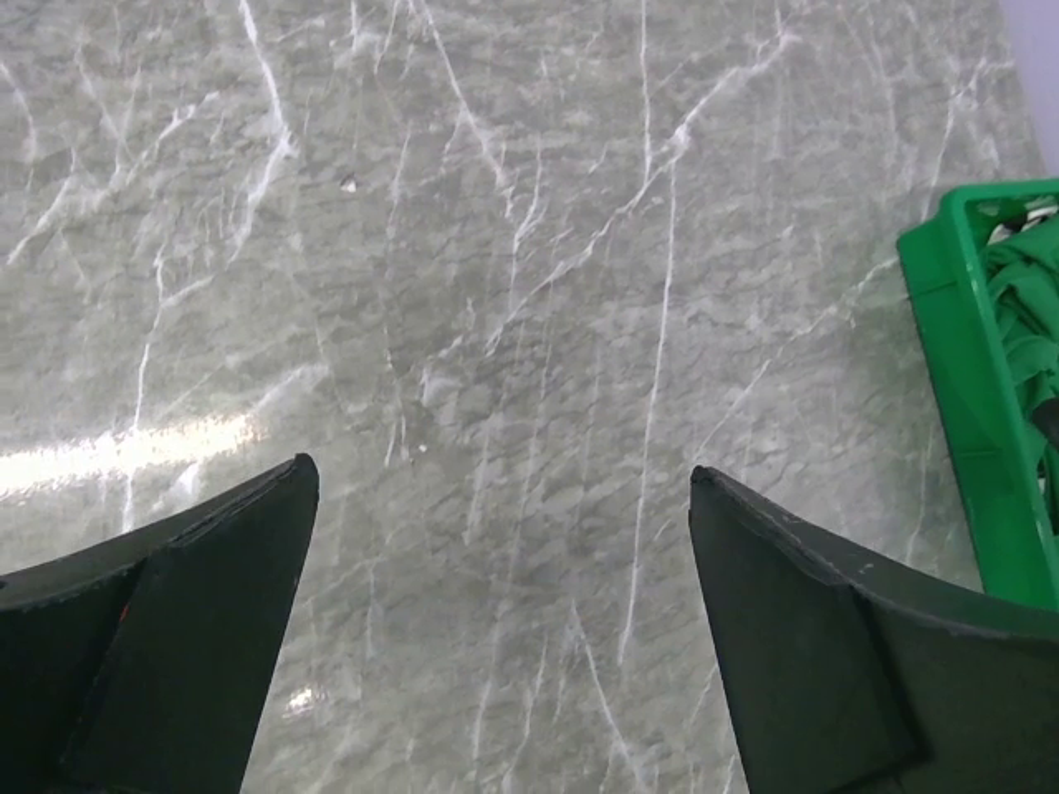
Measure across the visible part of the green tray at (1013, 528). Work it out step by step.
Real size ≈ 27.0 cm
Opposite edges: (977, 186), (977, 558)
Size in the image = 558 - 186 = 372 px
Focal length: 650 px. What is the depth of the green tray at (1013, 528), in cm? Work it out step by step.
Distance from the camera = focal length · real size / size in the image = 650 · 27.0 / 372 = 47.2 cm
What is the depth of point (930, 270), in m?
0.471
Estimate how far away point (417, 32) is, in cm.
40.3
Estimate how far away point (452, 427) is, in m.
0.376
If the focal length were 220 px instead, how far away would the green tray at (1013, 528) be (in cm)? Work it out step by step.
Distance from the camera = focal length · real size / size in the image = 220 · 27.0 / 372 = 16.0 cm
